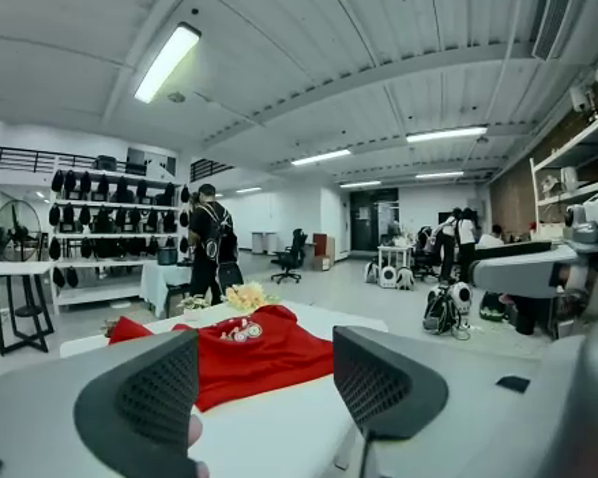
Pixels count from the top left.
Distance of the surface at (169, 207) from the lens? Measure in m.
2.726
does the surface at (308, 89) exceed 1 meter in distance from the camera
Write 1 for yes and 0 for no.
1
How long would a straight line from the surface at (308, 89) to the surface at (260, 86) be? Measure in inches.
23.8
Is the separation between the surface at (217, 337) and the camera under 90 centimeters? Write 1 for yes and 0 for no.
1
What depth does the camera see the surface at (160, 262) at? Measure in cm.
217.4
